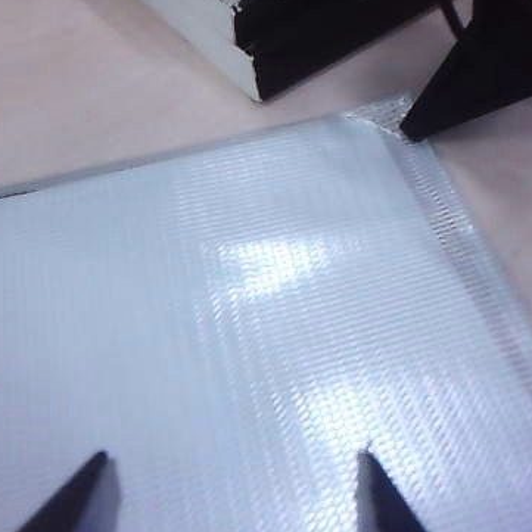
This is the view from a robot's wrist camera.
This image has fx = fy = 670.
For the fingers to line up with the bag at pixel x=184, y=310, the hand should shift 3.6 centimetres to the left.
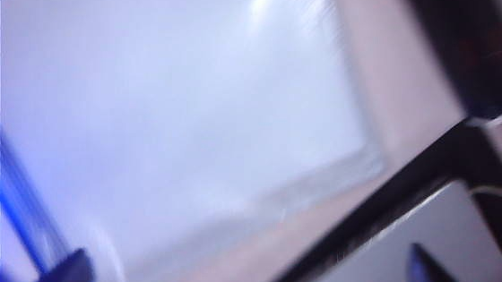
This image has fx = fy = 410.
For the fingers to line up with the blurred bag at pixel x=180, y=84, the hand should shift 6.9 centimetres to the left.
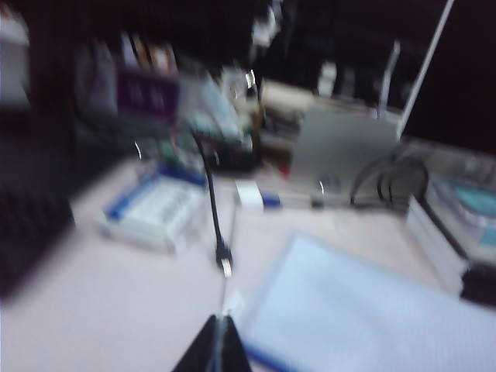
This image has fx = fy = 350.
For the fingers to line up with the bag at pixel x=365, y=318, the hand should shift 13.8 centimetres to the right.
